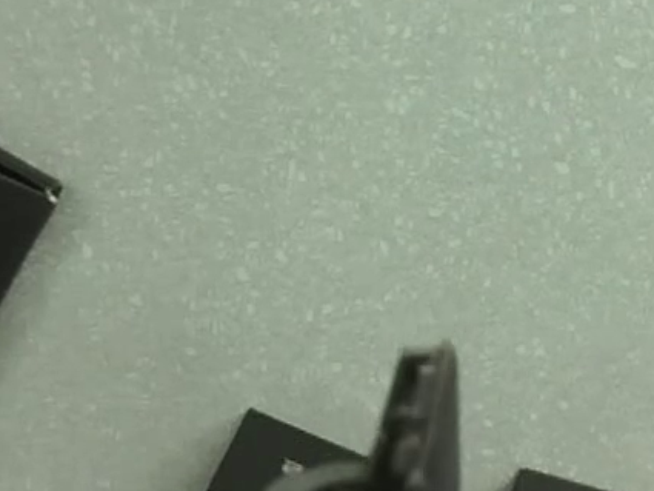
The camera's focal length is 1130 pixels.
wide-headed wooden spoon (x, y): wide-headed wooden spoon not found
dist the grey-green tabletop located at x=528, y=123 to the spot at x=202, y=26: 156 millimeters
